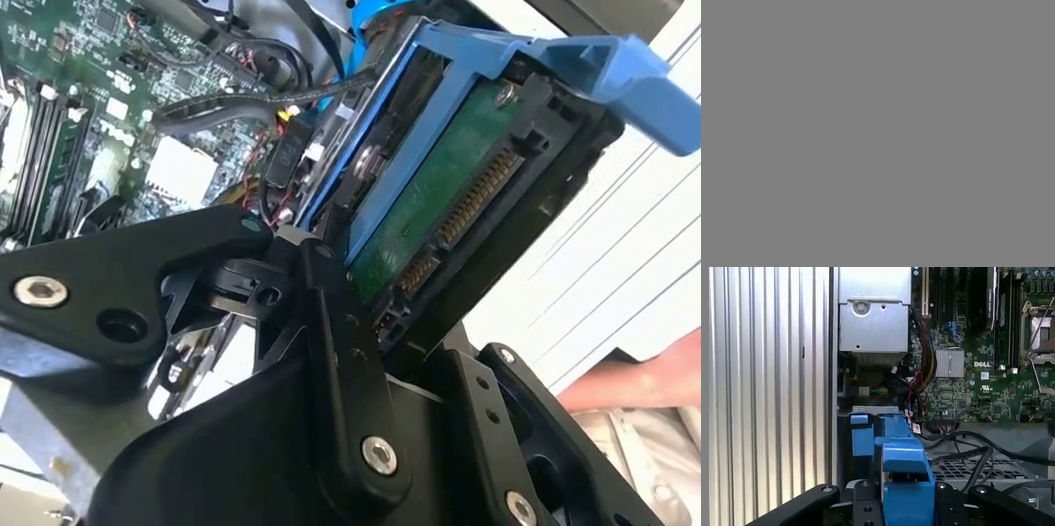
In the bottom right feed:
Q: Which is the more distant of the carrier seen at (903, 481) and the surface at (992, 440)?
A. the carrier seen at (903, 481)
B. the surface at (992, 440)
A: B
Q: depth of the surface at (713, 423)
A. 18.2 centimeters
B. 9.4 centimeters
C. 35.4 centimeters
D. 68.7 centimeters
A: C
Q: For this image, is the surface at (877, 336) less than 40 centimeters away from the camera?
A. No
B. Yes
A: B
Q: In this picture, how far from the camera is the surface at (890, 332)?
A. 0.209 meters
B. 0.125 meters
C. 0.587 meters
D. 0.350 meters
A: A
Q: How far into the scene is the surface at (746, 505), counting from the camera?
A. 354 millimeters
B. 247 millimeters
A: A
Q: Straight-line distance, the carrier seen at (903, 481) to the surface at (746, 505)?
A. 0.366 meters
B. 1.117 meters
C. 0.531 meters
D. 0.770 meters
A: A
